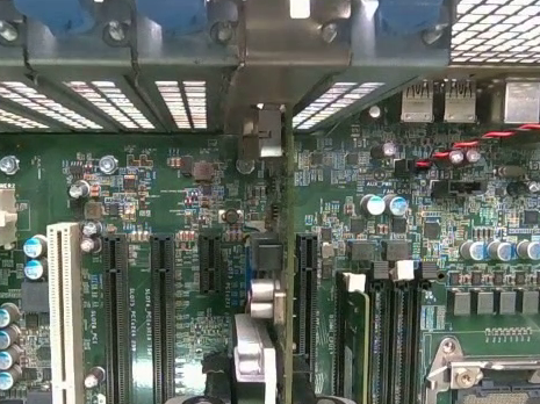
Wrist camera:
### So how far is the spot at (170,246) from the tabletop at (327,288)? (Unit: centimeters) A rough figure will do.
Not in this picture

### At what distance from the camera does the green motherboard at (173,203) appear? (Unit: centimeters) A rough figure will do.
20

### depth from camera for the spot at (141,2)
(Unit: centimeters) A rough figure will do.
8

